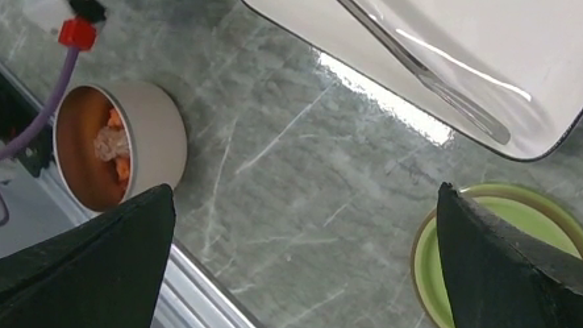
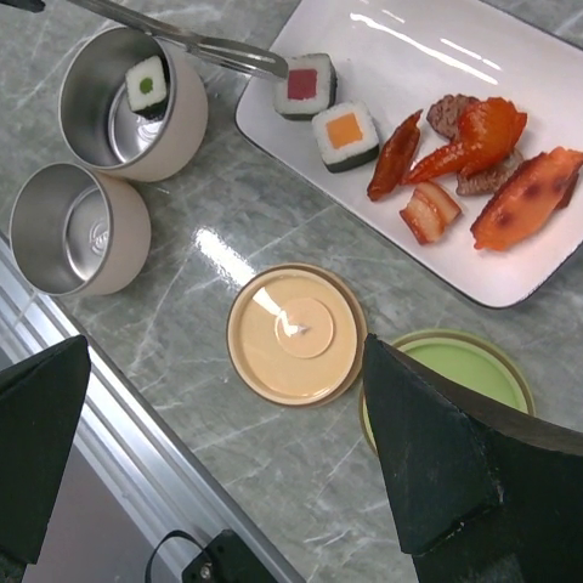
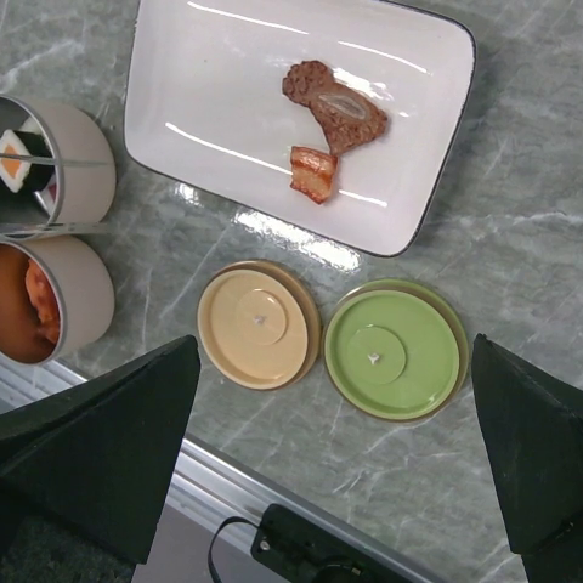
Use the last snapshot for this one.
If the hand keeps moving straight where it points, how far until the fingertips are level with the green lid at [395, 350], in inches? 4.6 inches
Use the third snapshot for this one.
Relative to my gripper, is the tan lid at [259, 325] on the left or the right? Left
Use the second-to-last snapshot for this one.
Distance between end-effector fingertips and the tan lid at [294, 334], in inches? 9.1 inches
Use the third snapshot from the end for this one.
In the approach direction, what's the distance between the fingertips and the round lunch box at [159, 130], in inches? 7.7 inches
